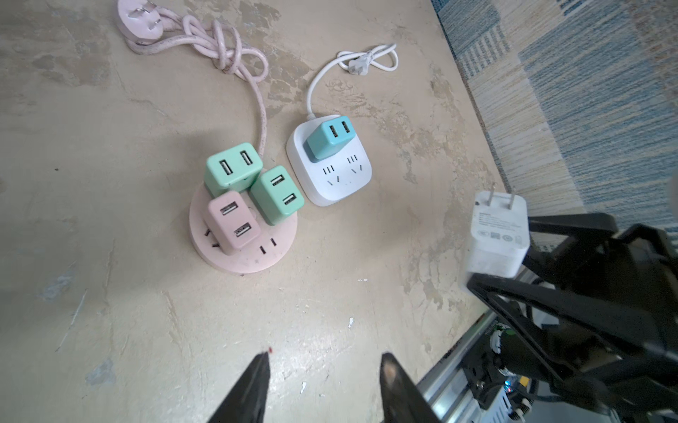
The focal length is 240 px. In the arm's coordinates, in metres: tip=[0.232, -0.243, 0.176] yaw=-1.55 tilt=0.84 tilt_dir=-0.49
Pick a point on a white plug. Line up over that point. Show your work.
White plug: at (137, 16)
Spot straight below the gripper: (243, 297)
Error right in the image: about -0.116 m
Error up in the image: about 0.243 m
Image right, in the arm's axes = (cos(yaw), sin(yaw)) = (cos(-1.55), sin(-1.55)) = (0.021, -1.000)
Image up, in the arm's axes = (-sin(yaw), cos(yaw)) = (1.000, 0.021)
Move = error right * image right + error up * image up = -0.116 * (0.021, -1.000) + 0.243 * (1.000, 0.021) = (0.241, 0.121) m
Goal = tip + move = (0.232, -0.243) + (0.241, 0.121) = (0.473, -0.122) m
Distance to move = sqrt(0.241^2 + 0.121^2) = 0.270 m
Lined up before the move (within 0.02 m)? 0.270 >= 0.02, so no
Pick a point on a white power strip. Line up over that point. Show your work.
White power strip: at (330, 178)
Spot straight below the gripper: (243, 297)
Error right in the image: about 0.088 m
Error up in the image: about 0.123 m
Image right, in the arm's axes = (cos(yaw), sin(yaw)) = (cos(-1.55), sin(-1.55)) = (0.021, -1.000)
Image up, in the arm's axes = (-sin(yaw), cos(yaw)) = (1.000, 0.021)
Move = error right * image right + error up * image up = 0.088 * (0.021, -1.000) + 0.123 * (1.000, 0.021) = (0.125, -0.085) m
Goal = tip + move = (0.232, -0.243) + (0.125, -0.085) = (0.357, -0.328) m
Distance to move = sqrt(0.125^2 + (-0.085)^2) = 0.151 m
Lined up before the move (within 0.02 m)? 0.151 >= 0.02, so no
